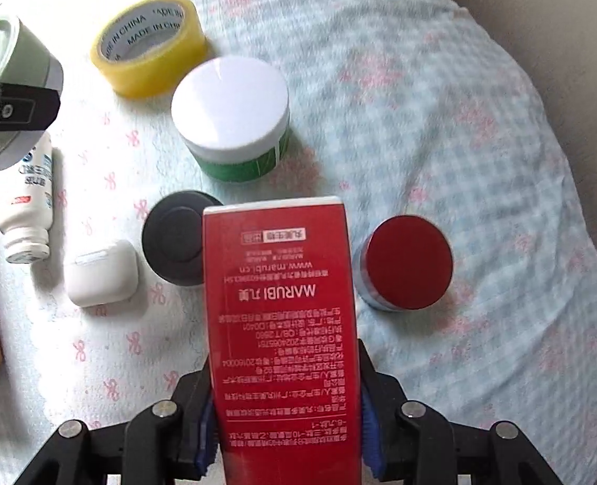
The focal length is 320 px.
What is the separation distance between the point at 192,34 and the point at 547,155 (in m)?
0.330

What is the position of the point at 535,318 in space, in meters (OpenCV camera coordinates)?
(0.188, 0.056, 0.200)

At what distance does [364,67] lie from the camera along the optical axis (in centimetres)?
23.5

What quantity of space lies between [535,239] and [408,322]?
138 millimetres

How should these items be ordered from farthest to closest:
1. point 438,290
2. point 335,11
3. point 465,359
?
point 335,11 > point 465,359 > point 438,290

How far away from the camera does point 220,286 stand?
0.084 metres

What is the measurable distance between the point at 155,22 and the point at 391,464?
1.144 feet

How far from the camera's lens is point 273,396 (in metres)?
0.079

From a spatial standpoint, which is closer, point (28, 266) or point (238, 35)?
point (28, 266)

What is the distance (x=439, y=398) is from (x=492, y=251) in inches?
4.44

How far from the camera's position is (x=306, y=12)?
0.248 metres

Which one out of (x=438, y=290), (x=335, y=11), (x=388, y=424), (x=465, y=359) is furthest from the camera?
(x=335, y=11)

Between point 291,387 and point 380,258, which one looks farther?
point 380,258

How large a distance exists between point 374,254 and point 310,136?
0.103 m

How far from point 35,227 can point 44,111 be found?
0.436ft

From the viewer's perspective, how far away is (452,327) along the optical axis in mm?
196

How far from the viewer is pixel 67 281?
0.184 meters

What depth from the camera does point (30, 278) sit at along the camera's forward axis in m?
0.197

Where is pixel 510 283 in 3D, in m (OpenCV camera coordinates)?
(0.162, 0.028, 0.205)

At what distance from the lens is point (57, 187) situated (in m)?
0.212

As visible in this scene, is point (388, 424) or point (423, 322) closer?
point (388, 424)

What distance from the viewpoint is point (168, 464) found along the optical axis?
5.7 centimetres

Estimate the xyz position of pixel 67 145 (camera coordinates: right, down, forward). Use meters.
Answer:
(-0.198, -0.089, 0.218)
